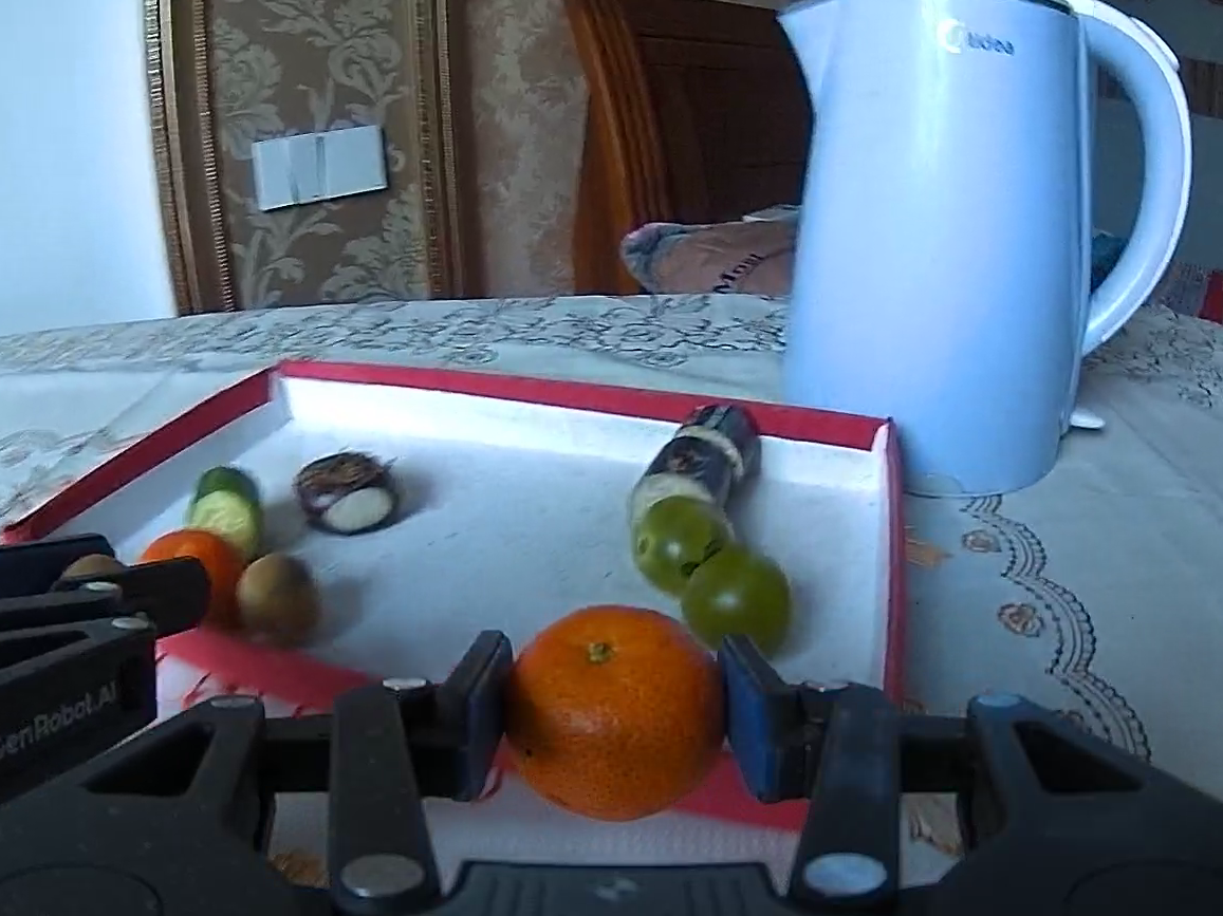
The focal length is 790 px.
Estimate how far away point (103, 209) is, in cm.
78.5
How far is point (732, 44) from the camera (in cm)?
125.6
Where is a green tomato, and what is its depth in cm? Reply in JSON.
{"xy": [681, 529], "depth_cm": 25.6}
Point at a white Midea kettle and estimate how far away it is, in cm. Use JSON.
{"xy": [945, 311], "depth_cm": 31.1}
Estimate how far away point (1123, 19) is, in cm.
26.5
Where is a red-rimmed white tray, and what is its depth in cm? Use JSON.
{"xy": [517, 472], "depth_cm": 34.7}
